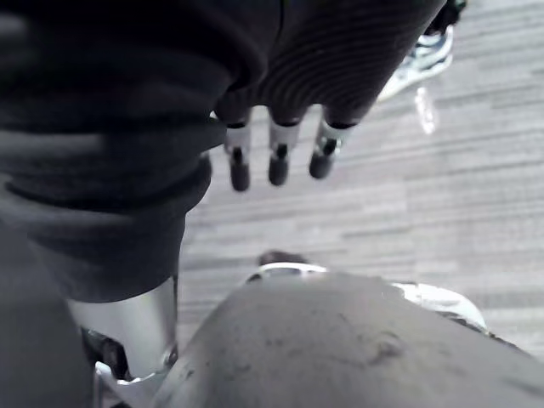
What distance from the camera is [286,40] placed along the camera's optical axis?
0.051 m

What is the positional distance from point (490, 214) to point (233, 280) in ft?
1.779

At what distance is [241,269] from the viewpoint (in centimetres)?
58.5

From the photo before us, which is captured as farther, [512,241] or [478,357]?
[512,241]

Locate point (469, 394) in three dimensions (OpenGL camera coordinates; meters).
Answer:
(0.070, -0.063, -0.087)

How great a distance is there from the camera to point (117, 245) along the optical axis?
0.208 feet

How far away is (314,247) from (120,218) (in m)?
0.525

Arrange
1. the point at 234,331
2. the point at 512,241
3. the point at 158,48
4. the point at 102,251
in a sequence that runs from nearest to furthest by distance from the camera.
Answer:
the point at 158,48
the point at 102,251
the point at 234,331
the point at 512,241

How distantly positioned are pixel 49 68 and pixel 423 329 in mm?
159

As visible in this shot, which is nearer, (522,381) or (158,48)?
(158,48)

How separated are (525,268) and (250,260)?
53.2 centimetres

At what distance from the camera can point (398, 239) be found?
528 millimetres

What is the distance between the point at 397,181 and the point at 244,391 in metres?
0.559

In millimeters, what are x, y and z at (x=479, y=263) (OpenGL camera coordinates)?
(409, -96, -491)

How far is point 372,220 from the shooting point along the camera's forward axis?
543 mm

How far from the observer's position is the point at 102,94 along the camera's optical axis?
0.038 meters

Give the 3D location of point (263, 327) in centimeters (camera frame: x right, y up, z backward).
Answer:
(-0.1, -4.2, -9.4)

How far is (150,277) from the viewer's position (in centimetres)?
7.8

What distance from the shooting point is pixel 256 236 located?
23.16 inches

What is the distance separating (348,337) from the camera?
0.112 metres

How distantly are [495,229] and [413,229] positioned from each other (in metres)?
0.146

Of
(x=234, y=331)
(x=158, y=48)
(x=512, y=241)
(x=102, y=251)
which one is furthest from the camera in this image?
(x=512, y=241)

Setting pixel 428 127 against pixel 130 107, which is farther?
pixel 428 127
